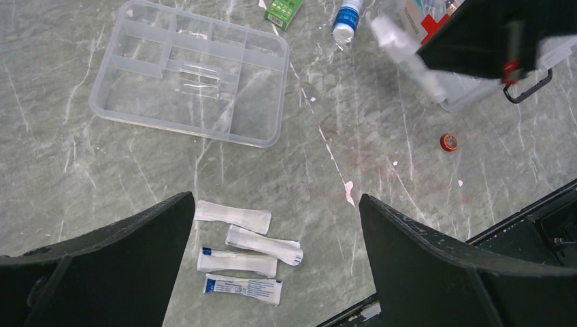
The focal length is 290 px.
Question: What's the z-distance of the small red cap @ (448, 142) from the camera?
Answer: About 42.8 cm.

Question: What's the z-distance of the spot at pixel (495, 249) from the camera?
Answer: About 40.4 cm.

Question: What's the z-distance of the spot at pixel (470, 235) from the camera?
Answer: About 40.1 cm.

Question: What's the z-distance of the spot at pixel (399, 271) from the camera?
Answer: About 9.7 cm.

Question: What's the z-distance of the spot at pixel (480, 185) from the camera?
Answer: About 42.8 cm.

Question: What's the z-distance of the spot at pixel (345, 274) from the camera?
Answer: About 34.4 cm.

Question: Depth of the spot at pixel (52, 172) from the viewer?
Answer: About 29.9 cm.

